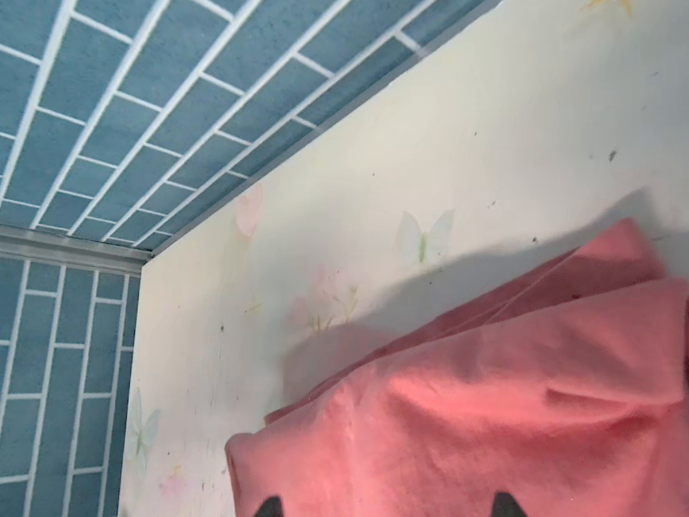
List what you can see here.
Pink cloth, pale patterned surface, blue brick-patterned walls, dark gripper tips
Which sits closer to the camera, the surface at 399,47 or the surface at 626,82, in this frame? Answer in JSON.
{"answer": "surface at 626,82"}
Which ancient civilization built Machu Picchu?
Machu Picchu was built by the Inca.
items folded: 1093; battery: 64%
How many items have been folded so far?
1093 items have been folded so far.
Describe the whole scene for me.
A folded pinkish-red cloth lies on a pale surface decorated with faded butterflies and flowers. Behind it are blue walls with a white-lined brick pattern that meet in a corner. Two dark tips, probably the gripper's, show at the bottom edge.
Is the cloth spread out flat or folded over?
The cloth is folded over, with some creases in it.
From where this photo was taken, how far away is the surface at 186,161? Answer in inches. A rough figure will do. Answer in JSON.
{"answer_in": 18}
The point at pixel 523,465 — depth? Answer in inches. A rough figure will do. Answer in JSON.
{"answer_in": 6}
